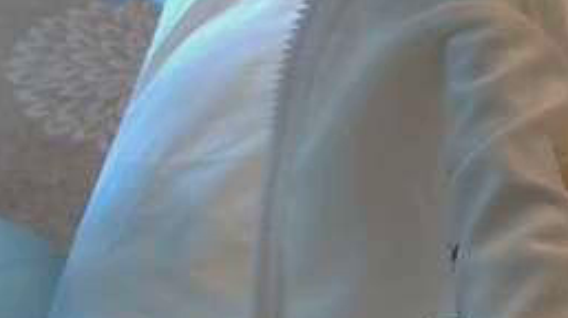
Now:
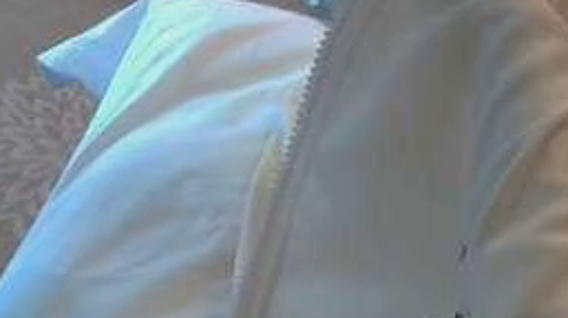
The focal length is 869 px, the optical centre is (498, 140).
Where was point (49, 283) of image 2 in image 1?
[145, 173]
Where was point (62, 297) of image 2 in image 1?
[159, 183]
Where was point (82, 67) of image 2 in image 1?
out of view
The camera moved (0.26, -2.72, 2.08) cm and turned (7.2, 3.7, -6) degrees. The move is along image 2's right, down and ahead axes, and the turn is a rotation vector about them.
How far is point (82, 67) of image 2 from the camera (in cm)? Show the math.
Same point in image 1: out of view, so can't triangulate
Depth ≈ 92.3 cm
